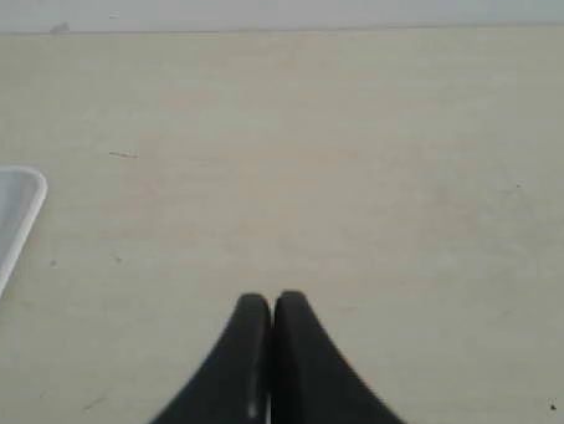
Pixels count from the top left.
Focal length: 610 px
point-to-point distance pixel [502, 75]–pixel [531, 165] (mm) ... 147
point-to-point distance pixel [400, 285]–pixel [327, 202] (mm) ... 87
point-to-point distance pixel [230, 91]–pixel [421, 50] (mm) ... 204
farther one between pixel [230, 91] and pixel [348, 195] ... pixel [230, 91]
